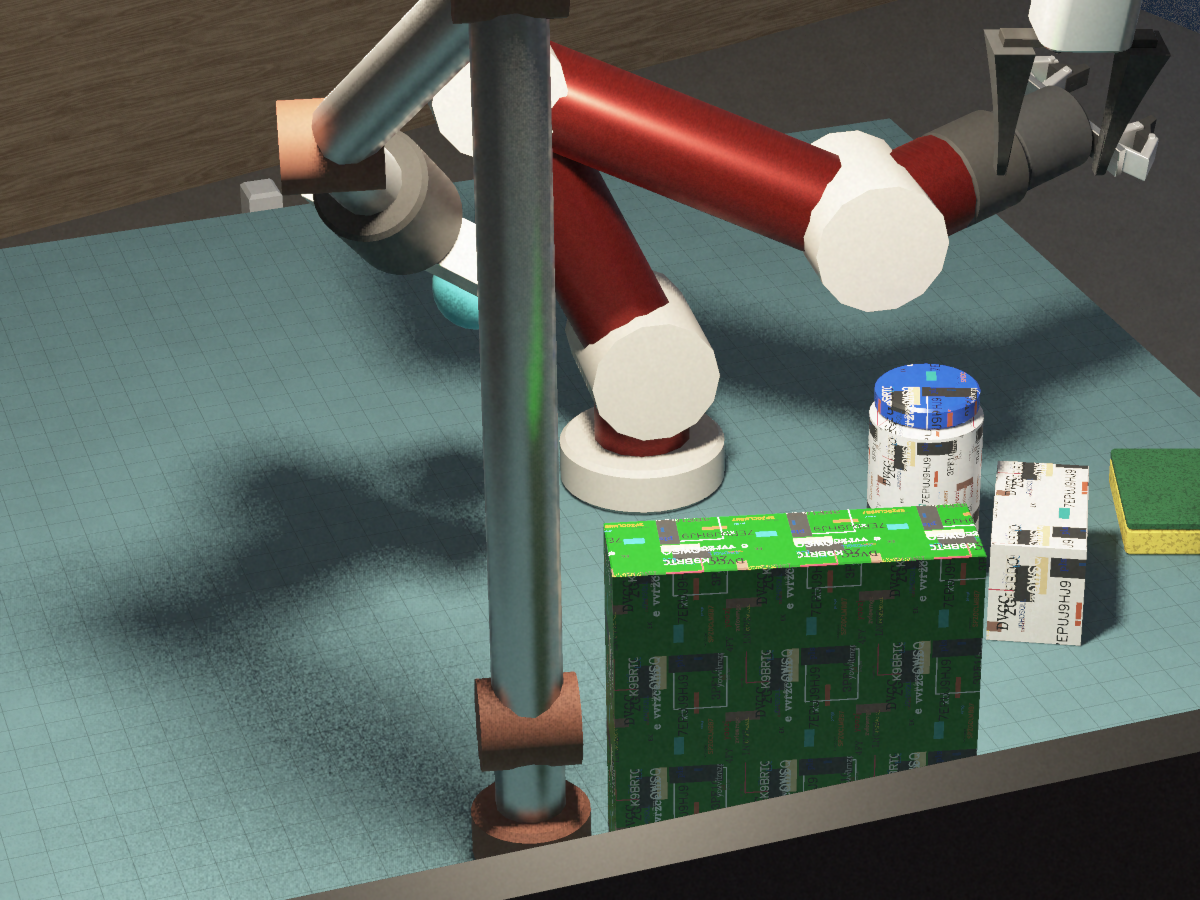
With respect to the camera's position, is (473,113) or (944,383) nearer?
(473,113)

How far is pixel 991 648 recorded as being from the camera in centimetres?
207.0

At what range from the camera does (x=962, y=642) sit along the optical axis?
1.683 meters

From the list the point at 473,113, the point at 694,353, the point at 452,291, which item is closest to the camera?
the point at 473,113

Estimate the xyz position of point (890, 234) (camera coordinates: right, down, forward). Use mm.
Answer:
(189, -140, 2072)

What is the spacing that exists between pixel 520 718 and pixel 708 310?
771 mm

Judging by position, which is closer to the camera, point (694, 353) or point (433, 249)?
point (433, 249)

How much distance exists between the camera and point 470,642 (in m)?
2.086

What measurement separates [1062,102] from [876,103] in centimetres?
315.1

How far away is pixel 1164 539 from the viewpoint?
216.5 cm

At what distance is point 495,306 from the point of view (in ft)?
5.513

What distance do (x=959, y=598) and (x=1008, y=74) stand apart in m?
0.314

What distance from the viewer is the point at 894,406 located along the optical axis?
206.3 cm

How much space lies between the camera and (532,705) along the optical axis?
5.920 feet

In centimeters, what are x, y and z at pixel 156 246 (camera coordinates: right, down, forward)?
(-36.9, -16.9, 264.4)

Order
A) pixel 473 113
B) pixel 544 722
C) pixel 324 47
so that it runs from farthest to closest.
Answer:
1. pixel 324 47
2. pixel 544 722
3. pixel 473 113

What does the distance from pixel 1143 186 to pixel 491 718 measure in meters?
3.349

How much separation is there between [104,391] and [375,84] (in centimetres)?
78.0

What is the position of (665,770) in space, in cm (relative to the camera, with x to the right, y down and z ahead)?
(3.5, 17.2, 170.5)

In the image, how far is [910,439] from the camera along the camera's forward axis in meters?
2.063

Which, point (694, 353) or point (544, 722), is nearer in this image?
point (544, 722)

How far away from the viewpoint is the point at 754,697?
1.688 m

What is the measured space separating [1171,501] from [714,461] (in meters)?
0.318
